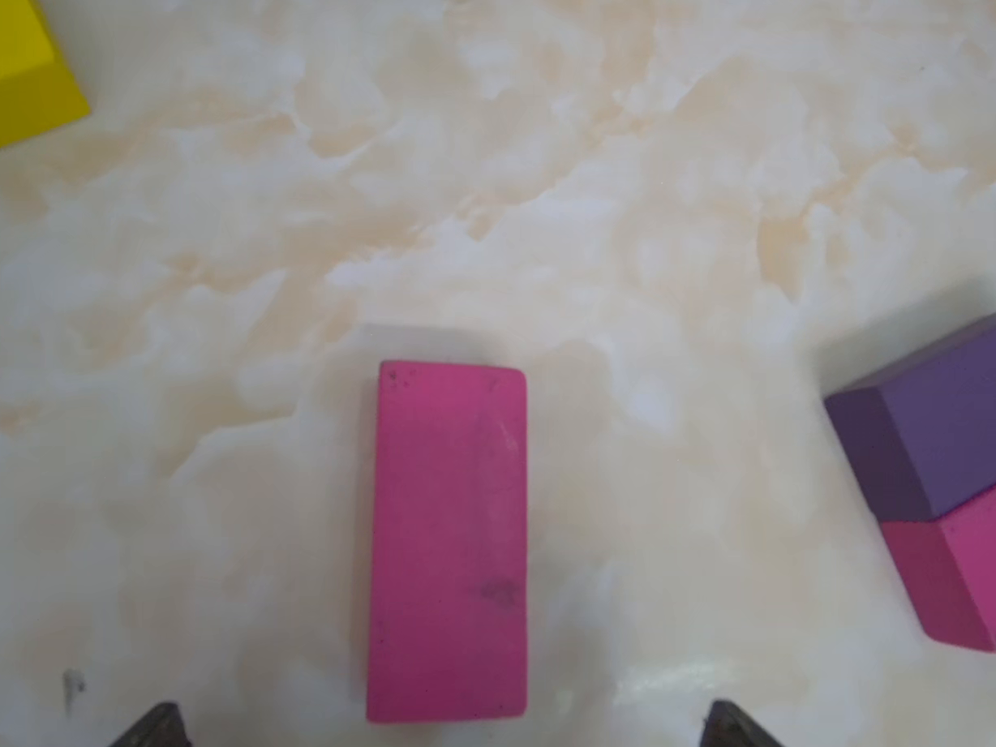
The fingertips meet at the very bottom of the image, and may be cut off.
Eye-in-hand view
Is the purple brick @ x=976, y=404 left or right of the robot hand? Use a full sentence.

Relative to my fingers, the purple brick @ x=976, y=404 is on my right.

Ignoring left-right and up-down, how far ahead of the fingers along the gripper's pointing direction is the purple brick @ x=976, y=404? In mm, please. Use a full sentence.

The purple brick @ x=976, y=404 lies ahead of the gripper tips, along the gripper axis, by 48 mm.

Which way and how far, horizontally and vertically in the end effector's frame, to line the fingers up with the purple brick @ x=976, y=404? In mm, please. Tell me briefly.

It's 117 mm right and 38 mm up.

